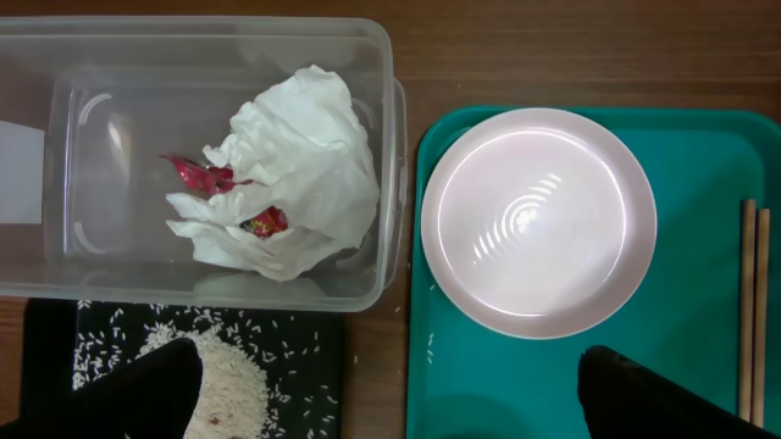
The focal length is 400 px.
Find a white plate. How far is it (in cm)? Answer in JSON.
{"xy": [538, 215], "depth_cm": 33.2}
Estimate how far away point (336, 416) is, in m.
0.344
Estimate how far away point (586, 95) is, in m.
0.337
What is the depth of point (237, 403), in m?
0.347
